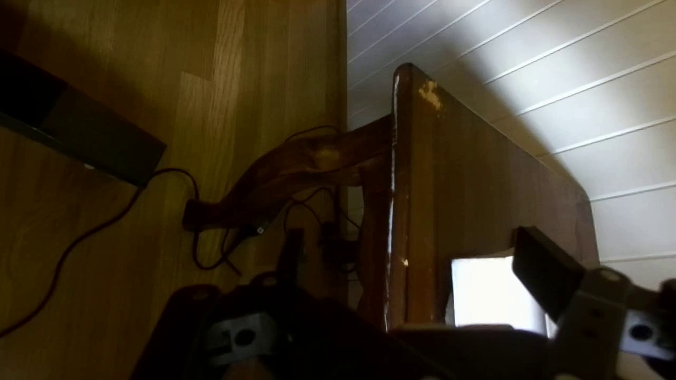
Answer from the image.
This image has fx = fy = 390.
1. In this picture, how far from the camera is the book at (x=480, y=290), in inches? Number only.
8.3
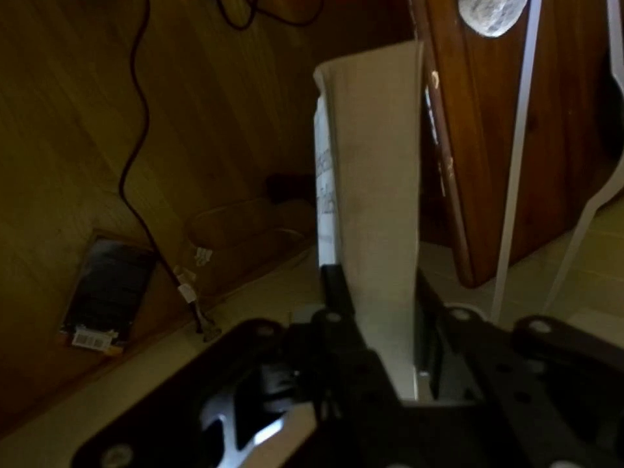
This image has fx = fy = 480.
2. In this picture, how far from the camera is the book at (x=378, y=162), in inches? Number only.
5.4
